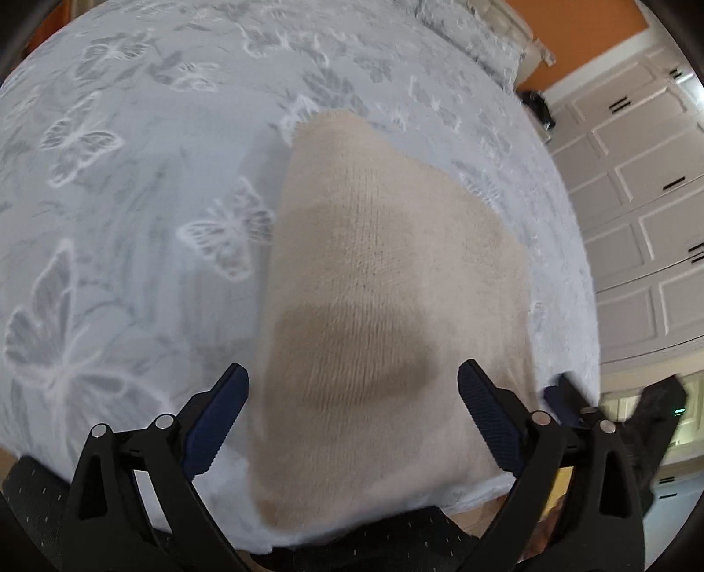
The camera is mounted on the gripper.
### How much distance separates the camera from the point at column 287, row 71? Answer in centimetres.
24.2

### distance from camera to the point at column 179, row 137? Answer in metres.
0.156

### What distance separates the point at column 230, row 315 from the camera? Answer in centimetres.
15.0

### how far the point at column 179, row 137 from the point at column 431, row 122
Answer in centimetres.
35.5

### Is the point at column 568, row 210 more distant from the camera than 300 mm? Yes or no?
Yes.

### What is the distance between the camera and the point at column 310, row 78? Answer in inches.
10.1

